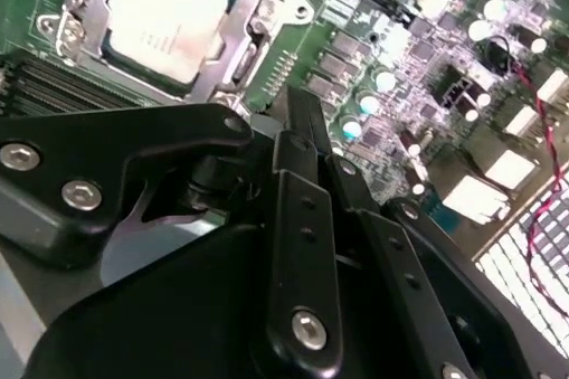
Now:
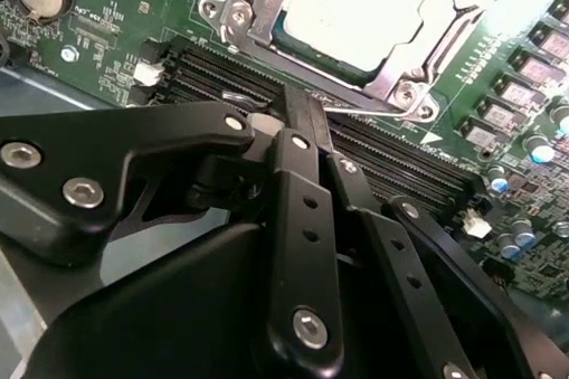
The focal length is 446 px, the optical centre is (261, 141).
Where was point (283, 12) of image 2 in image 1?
[109, 31]
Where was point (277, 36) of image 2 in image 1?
[108, 51]
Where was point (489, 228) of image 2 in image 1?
hidden
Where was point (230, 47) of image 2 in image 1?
[67, 60]
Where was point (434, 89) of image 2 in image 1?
[244, 100]
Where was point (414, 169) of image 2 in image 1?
hidden
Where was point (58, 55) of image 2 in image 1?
out of view
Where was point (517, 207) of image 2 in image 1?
hidden
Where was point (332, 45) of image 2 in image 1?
[153, 60]
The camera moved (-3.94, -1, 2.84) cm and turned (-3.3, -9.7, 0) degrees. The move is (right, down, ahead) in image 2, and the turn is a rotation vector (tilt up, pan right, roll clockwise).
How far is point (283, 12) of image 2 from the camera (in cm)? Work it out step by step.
In image 1: (109, 31)
Lens distortion: small
Without the rotation = (109, 31) rotated by (3.3, 9.7, 0) degrees = (188, 9)
Disparity in x = 188 - 283 = -95 px
Pixels from centre = 188 - 261 = -73 px
Depth = (focal length * move right - pixels from centre * move ahead) / disparity = (446 * (-3.94) - (-73) * 2.84) / (-95) = (-1757.24 - (-207.32)) / (-95) = -1549.92 / (-95) = 16.3 cm
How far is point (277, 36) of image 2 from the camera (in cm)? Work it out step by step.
In image 1: (108, 51)
Lens distortion: small
Without the rotation = (108, 51) rotated by (3.3, 9.7, 0) degrees = (187, 28)
Disparity in x = 187 - 277 = -90 px
Pixels from centre = 187 - 261 = -74 px
Depth = (focal length * move right - pixels from centre * move ahead) / disparity = (446 * (-3.94) - (-74) * 2.84) / (-90) = (-1757.24 - (-210.16)) / (-90) = -1547.08 / (-90) = 17.2 cm
